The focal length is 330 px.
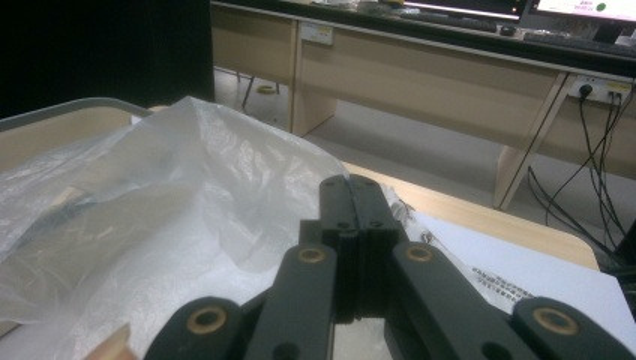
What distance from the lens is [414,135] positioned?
2297 millimetres

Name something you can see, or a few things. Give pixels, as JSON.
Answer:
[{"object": "bag", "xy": [152, 203]}]

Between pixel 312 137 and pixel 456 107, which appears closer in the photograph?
pixel 456 107

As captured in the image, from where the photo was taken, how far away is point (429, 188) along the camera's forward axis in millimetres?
1768

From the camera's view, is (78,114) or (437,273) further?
(78,114)

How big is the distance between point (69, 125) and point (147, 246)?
8.63 inches

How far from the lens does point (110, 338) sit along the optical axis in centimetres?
25.1

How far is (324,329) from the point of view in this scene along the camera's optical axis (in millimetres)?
51

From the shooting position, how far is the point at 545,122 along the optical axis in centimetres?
135.5

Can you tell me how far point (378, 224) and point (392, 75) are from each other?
159.0 cm

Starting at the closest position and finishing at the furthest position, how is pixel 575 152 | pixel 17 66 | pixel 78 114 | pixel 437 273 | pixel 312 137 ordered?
pixel 437 273 < pixel 78 114 < pixel 17 66 < pixel 575 152 < pixel 312 137

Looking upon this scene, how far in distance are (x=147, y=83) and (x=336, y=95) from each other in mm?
899

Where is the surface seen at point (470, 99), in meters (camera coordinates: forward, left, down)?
(1.452, -0.682, -0.360)

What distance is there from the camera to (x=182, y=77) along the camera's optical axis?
4.733ft

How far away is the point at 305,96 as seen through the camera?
6.290 feet

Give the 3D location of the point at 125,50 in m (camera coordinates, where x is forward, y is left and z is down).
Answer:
(1.220, 0.725, -0.491)

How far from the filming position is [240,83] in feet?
9.01

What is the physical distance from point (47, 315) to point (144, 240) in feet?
0.29
